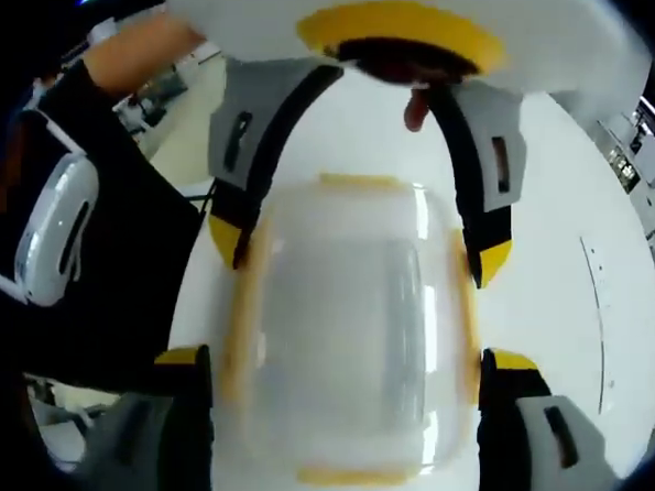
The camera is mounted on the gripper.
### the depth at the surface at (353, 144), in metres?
approximately 0.318 m

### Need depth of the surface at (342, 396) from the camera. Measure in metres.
approximately 0.164 m

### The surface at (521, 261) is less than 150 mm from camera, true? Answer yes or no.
no

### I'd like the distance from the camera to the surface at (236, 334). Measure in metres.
approximately 0.199 m

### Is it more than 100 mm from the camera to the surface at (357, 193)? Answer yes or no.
yes

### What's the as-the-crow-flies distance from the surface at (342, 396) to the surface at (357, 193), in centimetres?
approximately 21.8 cm

